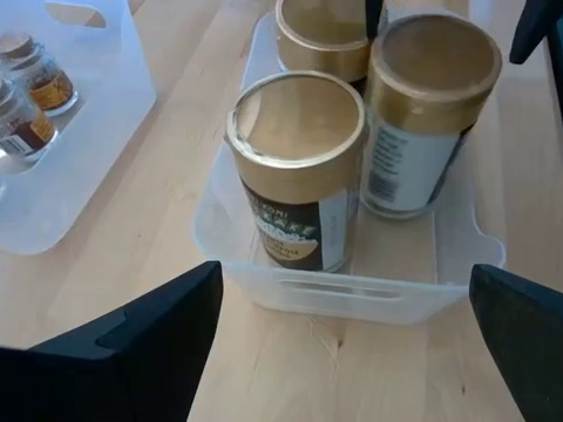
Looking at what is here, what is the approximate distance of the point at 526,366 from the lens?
79 millimetres

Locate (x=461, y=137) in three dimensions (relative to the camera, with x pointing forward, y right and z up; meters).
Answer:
(0.186, 0.090, 0.037)

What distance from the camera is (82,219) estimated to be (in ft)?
0.938

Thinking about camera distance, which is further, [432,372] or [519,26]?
[432,372]

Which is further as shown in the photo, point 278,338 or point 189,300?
point 278,338

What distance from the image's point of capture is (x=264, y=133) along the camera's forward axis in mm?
155

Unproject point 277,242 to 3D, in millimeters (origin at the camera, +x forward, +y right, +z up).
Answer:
(194, -2, -16)

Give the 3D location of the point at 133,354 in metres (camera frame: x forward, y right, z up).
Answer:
(0.064, -0.025, -0.024)

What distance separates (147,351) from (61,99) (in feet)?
1.106

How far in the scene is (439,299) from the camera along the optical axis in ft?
0.572

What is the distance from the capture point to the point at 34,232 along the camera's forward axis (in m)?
0.263

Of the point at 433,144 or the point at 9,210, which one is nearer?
the point at 433,144

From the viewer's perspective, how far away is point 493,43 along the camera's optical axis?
0.555 feet

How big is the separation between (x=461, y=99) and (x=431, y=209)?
4.59 inches

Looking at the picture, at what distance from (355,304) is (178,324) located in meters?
0.137

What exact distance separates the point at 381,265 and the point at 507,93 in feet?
0.661

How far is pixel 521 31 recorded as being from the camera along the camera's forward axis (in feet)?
0.575

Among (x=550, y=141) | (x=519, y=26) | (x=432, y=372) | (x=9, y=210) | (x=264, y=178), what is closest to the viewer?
(x=264, y=178)

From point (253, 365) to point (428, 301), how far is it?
106 mm

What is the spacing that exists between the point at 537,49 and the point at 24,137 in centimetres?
44.7

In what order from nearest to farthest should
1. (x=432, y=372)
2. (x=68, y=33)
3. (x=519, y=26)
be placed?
(x=519, y=26)
(x=432, y=372)
(x=68, y=33)

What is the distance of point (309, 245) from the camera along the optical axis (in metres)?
0.188

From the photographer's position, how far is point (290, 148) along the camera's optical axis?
0.490 ft
